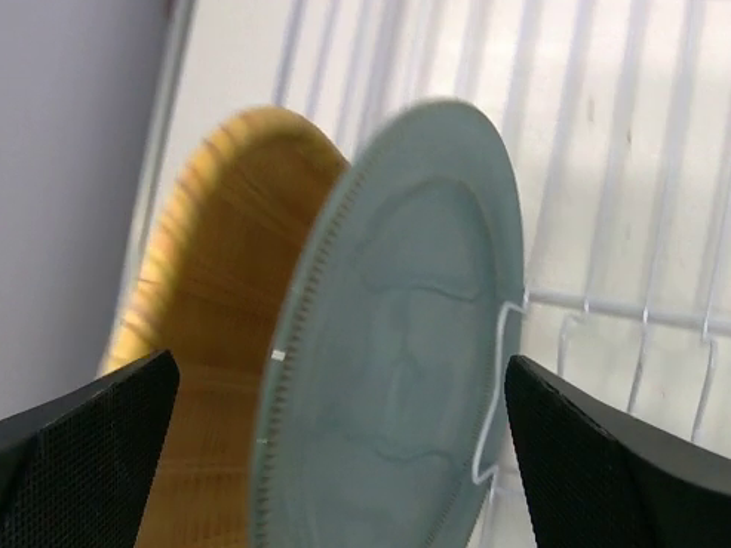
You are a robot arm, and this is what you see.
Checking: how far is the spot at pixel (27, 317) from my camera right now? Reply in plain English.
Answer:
The range from the camera to the spot at pixel (27, 317) is 14.4 inches.
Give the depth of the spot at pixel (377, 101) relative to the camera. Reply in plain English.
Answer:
By my estimate, the spot at pixel (377, 101) is 14.7 inches from the camera.
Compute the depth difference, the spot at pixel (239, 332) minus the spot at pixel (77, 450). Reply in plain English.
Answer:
How much farther the spot at pixel (239, 332) is than the spot at pixel (77, 450) from the camera: 3.8 inches.
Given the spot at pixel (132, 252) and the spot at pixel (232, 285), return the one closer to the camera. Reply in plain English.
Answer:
For the spot at pixel (132, 252) versus the spot at pixel (232, 285), closer to the camera is the spot at pixel (232, 285).
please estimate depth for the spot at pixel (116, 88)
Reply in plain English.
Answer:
The estimated depth of the spot at pixel (116, 88) from the camera is 16.3 inches.
